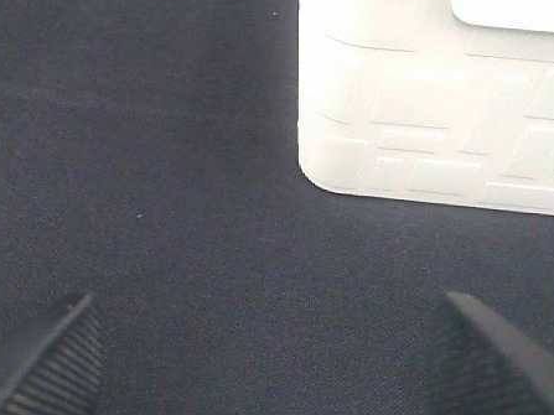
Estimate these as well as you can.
(1) Quick one: depth of pixel (119,207)? Reply in plain English.
Solution: I'd say 42.3 centimetres.
(2) how far the white bin near (464,112) from pixel (317,284)
Reply in plain English.
Solution: Approximately 13.7 centimetres.
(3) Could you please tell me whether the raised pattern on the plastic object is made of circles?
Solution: The raised pattern is actually made of angular, mostly four-sided shapes rather than circles.
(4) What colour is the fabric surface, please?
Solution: The fabric surface is a dark navy or near-black colour.
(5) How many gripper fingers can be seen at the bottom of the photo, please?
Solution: There are two gripper fingers visible.
